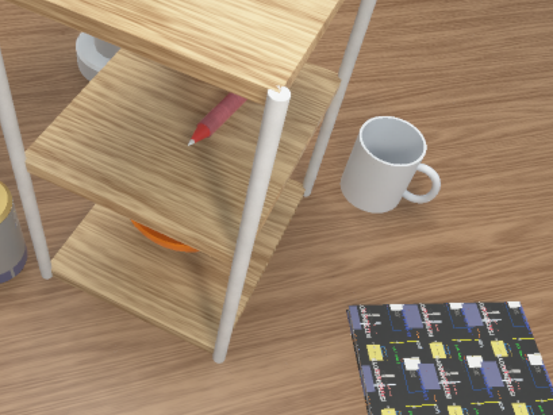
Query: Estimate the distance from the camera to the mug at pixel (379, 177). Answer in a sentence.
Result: The estimated depth of the mug at pixel (379, 177) from the camera is 0.786 meters.
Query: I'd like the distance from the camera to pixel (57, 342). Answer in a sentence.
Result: From where the picture was taken, pixel (57, 342) is about 0.655 meters away.
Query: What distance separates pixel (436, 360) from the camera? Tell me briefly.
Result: Pixel (436, 360) lies at roughly 0.709 meters from the camera.
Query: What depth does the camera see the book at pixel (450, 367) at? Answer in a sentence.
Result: In camera coordinates, the book at pixel (450, 367) has a depth of 0.707 meters.
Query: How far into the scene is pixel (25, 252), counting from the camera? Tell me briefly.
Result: Pixel (25, 252) lies at roughly 0.691 meters from the camera.
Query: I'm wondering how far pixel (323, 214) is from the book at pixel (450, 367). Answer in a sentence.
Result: The distance of the book at pixel (450, 367) from pixel (323, 214) is about 0.243 meters.
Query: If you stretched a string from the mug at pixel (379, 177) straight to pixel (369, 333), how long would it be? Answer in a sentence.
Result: Between the mug at pixel (379, 177) and pixel (369, 333), the distance is 0.193 meters.
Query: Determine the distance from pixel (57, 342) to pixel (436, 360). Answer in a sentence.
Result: The segment joining pixel (57, 342) and pixel (436, 360) has a length of 0.416 meters.
